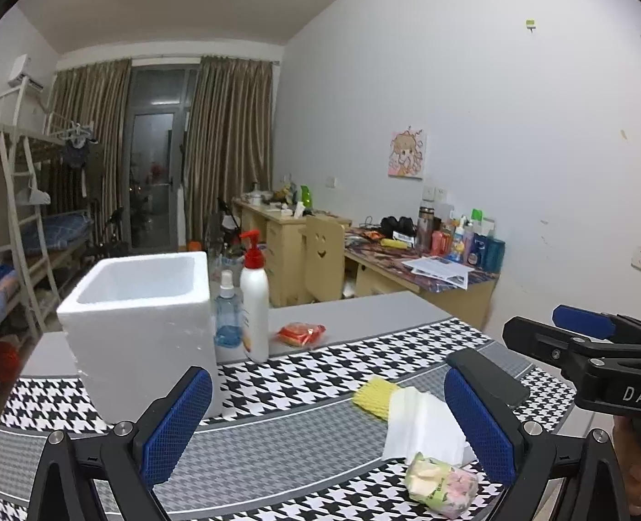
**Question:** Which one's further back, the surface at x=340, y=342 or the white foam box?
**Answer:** I'd go with the surface at x=340, y=342.

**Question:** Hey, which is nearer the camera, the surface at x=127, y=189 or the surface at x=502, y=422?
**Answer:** The surface at x=502, y=422 is in front.

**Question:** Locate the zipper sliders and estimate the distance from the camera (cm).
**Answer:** I'd need a view that shows the zipper sliders, and this one doesn't.

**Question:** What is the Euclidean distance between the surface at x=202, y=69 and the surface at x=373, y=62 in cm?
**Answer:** 251.9 centimeters or so.

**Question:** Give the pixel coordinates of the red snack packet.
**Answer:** x=301, y=333

